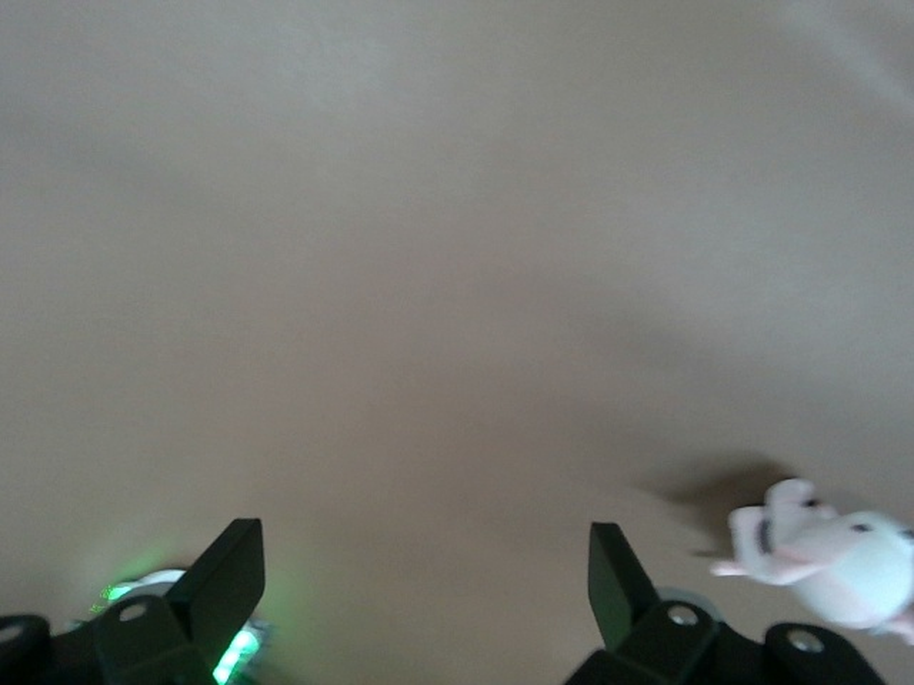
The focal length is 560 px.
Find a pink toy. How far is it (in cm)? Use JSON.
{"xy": [846, 564], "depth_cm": 54.5}
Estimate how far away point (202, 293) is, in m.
0.575
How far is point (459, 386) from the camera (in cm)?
59.3
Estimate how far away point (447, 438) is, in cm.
61.2
